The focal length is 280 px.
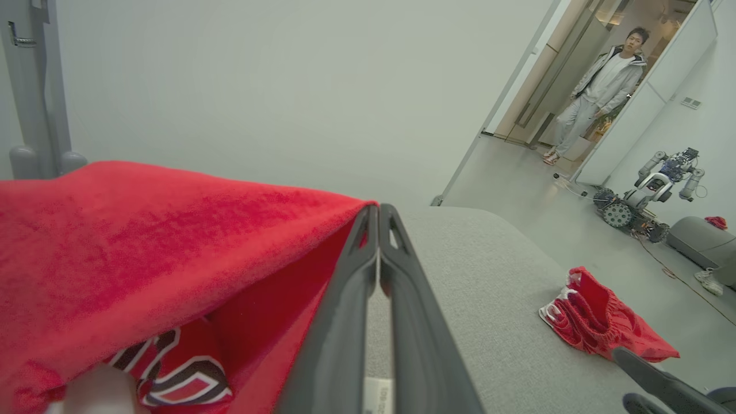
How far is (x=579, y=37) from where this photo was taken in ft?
10.08

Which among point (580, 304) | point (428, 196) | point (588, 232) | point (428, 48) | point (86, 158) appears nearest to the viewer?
point (580, 304)

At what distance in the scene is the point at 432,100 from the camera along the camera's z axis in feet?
2.31

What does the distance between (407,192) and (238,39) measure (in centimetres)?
57.6

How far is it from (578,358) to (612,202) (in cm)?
263.3

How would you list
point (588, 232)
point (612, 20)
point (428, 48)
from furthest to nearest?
point (612, 20), point (588, 232), point (428, 48)

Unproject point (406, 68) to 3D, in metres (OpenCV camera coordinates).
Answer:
(0.087, -0.293, 0.631)

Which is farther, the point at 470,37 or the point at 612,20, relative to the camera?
the point at 612,20

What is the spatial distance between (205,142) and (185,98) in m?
0.09

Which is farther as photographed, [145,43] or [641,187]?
[641,187]

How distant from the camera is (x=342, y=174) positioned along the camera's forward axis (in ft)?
2.40

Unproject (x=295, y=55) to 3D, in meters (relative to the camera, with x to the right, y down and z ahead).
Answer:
(-0.136, -0.274, 0.534)

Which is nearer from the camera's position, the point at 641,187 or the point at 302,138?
the point at 302,138

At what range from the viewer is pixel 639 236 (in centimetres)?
226.8

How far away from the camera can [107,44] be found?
418mm

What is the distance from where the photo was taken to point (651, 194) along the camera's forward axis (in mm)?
2196

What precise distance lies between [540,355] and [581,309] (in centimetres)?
8.9

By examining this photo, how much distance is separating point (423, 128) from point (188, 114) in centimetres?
53.2

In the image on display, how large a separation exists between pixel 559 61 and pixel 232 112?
3.89m

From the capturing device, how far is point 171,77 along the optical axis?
1.568ft

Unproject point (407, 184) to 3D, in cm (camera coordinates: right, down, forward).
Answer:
(12.0, -4.3, 84.7)

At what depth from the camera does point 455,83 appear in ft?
2.30

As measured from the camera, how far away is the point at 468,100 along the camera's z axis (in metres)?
0.75
